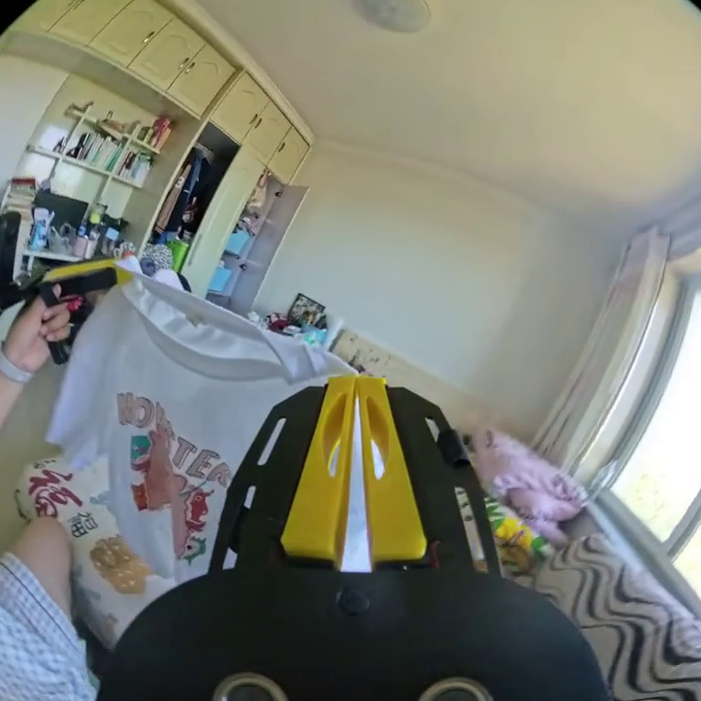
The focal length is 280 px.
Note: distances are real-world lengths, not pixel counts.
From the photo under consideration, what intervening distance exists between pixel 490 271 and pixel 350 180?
5.989 ft

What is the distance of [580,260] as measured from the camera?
206.4 cm

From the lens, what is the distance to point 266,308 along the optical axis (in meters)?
3.159

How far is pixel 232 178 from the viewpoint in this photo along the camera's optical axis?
2448 millimetres

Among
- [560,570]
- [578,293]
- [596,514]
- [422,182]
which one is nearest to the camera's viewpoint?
[560,570]

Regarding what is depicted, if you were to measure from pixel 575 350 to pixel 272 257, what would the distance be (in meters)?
3.293

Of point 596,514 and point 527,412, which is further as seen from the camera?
point 527,412

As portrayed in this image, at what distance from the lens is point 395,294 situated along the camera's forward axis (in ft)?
8.868

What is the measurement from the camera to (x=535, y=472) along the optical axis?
120.8 cm

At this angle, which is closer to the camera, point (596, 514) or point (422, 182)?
point (596, 514)

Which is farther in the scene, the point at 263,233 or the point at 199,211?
the point at 263,233

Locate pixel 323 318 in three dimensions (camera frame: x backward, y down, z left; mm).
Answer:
(-2887, -337, 283)

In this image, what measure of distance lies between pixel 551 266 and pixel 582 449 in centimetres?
169.9

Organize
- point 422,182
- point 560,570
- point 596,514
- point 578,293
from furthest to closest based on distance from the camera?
point 422,182 → point 578,293 → point 596,514 → point 560,570

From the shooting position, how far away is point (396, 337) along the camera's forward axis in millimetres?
2674

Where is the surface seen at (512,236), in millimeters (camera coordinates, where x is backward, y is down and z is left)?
(-2328, -1133, -1527)

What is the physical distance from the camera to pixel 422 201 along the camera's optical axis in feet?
8.671

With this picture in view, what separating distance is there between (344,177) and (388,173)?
1.701 feet

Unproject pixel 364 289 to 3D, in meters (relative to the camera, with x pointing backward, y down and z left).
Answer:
(-2.810, -0.621, -0.142)

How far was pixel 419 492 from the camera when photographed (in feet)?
0.216

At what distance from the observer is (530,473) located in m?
1.209

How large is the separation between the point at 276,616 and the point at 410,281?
278.6cm

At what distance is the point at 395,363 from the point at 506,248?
1.552 metres
